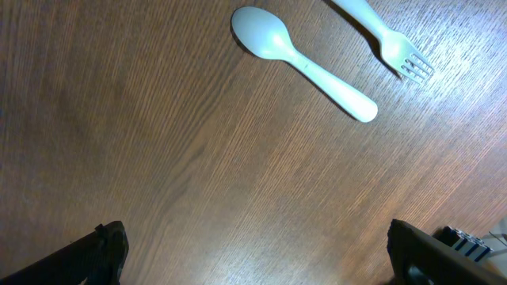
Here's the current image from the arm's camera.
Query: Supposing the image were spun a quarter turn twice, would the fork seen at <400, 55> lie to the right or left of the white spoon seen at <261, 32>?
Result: left
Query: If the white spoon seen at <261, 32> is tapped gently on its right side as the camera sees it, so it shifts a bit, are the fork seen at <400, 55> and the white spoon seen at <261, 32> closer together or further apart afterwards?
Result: further apart
